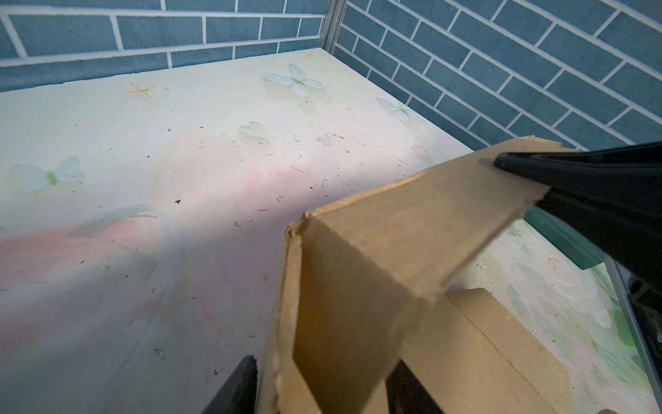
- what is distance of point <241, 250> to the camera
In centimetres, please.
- roughly 20.7 cm
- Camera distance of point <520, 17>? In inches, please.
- roughly 19.3 in
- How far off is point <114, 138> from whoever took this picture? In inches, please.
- roughly 9.3 in
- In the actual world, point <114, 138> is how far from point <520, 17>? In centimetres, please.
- roughly 67.4 cm
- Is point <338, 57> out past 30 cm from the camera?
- yes
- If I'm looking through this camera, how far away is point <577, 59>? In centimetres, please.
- roughly 47.7 cm
